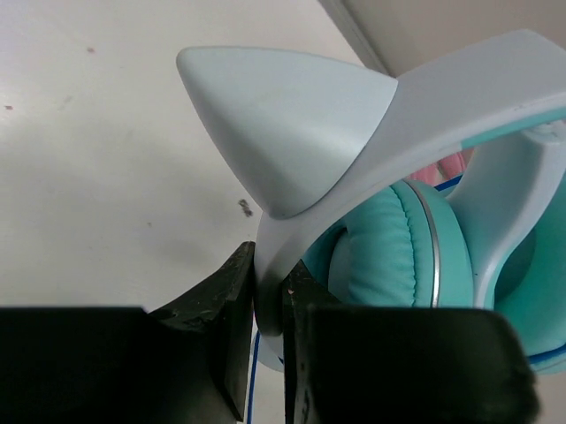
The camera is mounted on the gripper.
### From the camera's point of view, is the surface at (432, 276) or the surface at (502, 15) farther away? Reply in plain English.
The surface at (502, 15), by depth.

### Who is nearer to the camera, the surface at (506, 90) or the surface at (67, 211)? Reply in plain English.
It looks like the surface at (506, 90) is nearer.

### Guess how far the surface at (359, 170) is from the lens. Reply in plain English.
Somewhere near 0.077 m.

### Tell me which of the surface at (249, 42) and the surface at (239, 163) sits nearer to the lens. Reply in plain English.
I'd say the surface at (239, 163).

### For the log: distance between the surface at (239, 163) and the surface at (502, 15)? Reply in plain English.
My estimate is 0.501 m.

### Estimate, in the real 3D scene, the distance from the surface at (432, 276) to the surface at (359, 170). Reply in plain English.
The distance is about 0.037 m.

